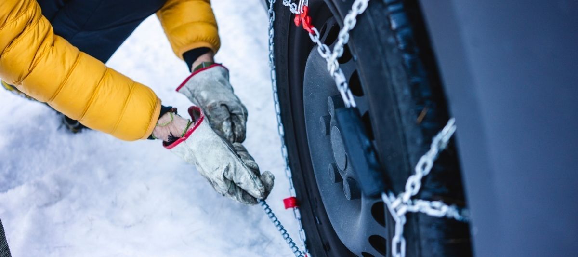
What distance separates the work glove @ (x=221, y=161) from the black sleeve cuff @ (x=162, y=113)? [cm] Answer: 13.1 centimetres
